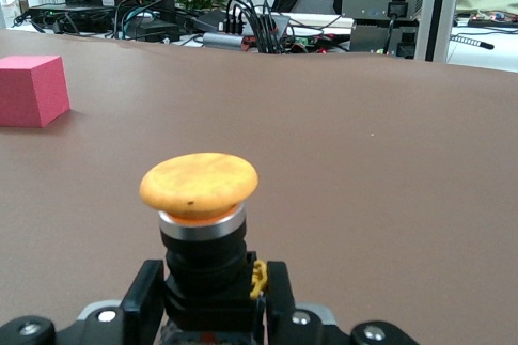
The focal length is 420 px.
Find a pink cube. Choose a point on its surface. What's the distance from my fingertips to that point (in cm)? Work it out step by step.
Where the fingertips would meet: pixel (214, 301), depth ≈ 16.4 cm
Pink cube: pixel (25, 94), depth ≈ 39.3 cm
Ahead = object depth - fingertip depth = 39.3 - 16.4 = 22.9 cm
Right of the fingertips ≈ -19.5 cm
Down from the fingertips ≈ -11.0 cm
Distance = √(ahead² + right² + down²) = √(22.9² + (-19.5)² + (-11.0)²) = 32.0 cm
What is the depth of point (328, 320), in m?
0.135
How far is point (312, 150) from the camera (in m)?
0.351
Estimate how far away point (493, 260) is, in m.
0.218
